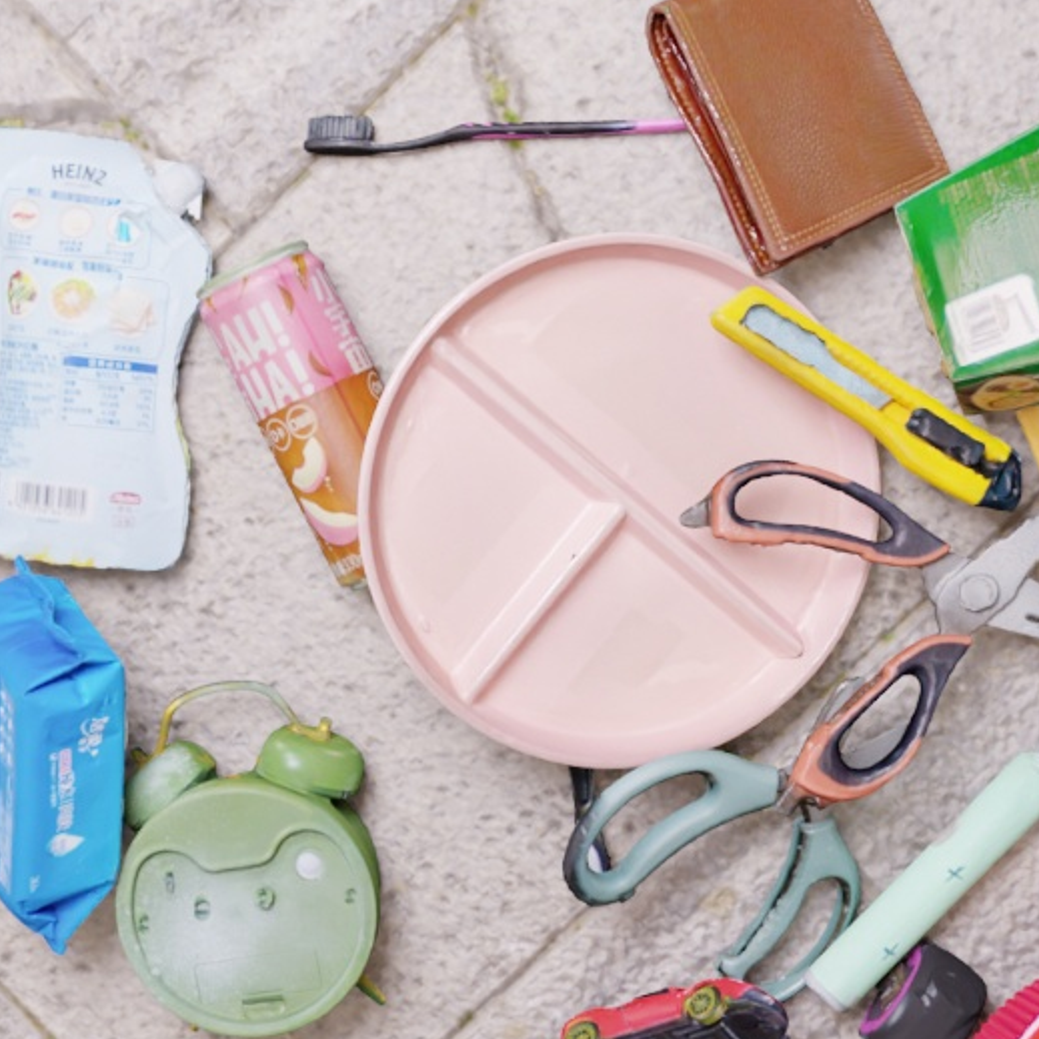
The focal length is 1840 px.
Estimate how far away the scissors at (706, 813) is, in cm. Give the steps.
Edges: (564, 872), (861, 872)
Real size across the line of sight ≈ 13.0 cm
Size in the image = 861 − 564 = 297 px
Depth = focal length × real size ÷ size in the image = 1840 × 13.0 ÷ 297 = 80.5 cm
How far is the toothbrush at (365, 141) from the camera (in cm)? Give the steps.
Edges: (306, 133), (684, 133)
Real size across the line of sight ≈ 16.7 cm
Size in the image = 684 − 306 = 378 px
Depth = focal length × real size ÷ size in the image = 1840 × 16.7 ÷ 378 = 81.3 cm
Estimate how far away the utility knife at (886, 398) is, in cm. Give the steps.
Edges: (722, 305), (1020, 501)
Real size across the line of sight ≈ 15.0 cm
Size in the image = √((1020 − 722)² + (501 − 305)²) = 357 px
Depth = focal length × real size ÷ size in the image = 1840 × 15.0 ÷ 357 = 77.3 cm
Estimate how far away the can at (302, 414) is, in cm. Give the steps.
Edges: (212, 281), (364, 576)
Real size across the line of sight ≈ 14.6 cm
Size in the image = √((364 − 212)² + (576 − 281)²) = 332 px
Depth = focal length × real size ÷ size in the image = 1840 × 14.6 ÷ 332 = 80.9 cm
